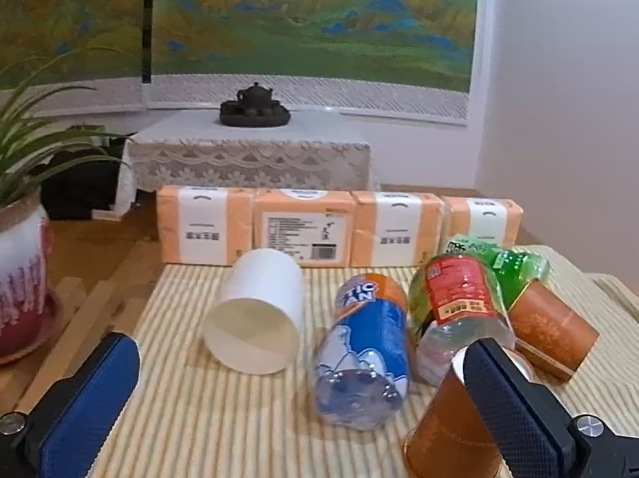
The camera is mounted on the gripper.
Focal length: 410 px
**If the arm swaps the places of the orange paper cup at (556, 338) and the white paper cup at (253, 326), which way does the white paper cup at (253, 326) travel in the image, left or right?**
right

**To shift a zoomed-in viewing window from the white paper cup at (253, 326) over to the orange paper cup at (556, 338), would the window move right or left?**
right

